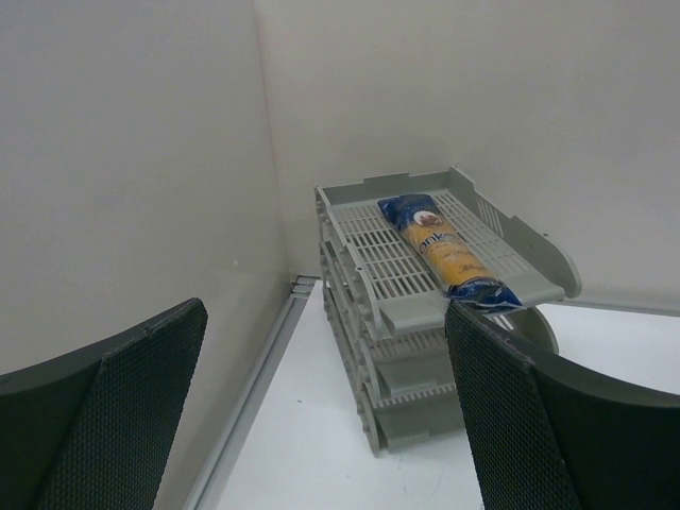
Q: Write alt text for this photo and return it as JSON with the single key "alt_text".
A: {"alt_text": "A blue and yellow package lies on the top of a stack of grey slatted trays in a pale corner, with two dark gripper fingers in the foreground."}
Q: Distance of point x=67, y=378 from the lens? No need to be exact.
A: 3 inches or so.
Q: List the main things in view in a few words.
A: Stacked grey slatted trays, a wrapped package, pale walls, a white surface, dark gripper fingers
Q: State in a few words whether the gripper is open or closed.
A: Open
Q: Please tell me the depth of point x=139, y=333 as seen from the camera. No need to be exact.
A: I'd estimate 4 inches.
